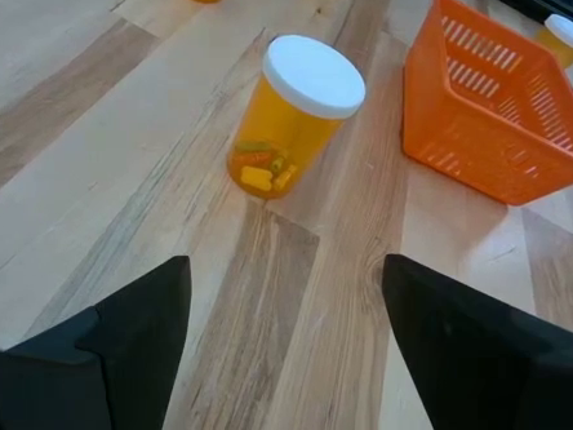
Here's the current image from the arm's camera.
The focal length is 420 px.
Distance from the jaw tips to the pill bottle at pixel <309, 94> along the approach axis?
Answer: 6.9 cm
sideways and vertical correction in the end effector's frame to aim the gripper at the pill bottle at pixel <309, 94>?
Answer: right 1.1 cm and up 3.9 cm
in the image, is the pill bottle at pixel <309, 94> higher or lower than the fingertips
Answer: higher
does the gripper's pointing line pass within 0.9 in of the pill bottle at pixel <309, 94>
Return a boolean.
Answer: false
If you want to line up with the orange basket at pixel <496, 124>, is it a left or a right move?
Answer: right
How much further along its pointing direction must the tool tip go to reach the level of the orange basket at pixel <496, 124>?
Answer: 13.7 cm
